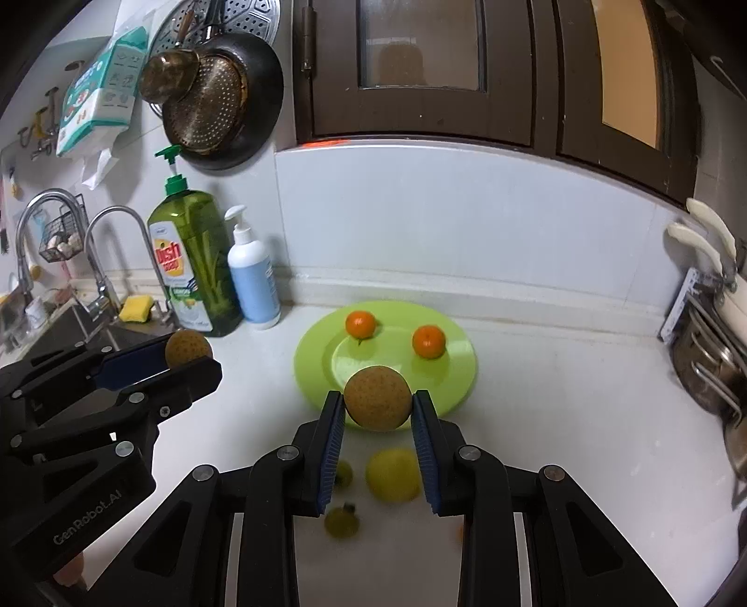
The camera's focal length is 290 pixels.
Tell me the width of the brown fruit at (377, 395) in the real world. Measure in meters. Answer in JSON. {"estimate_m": 0.027}
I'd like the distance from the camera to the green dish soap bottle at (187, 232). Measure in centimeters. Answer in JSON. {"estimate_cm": 30.6}
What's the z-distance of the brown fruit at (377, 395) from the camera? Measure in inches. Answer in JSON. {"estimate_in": 4.4}
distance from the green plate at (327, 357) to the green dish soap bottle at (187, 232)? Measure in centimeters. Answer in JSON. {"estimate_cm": 25.3}
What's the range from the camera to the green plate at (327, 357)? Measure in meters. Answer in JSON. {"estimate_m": 0.362}
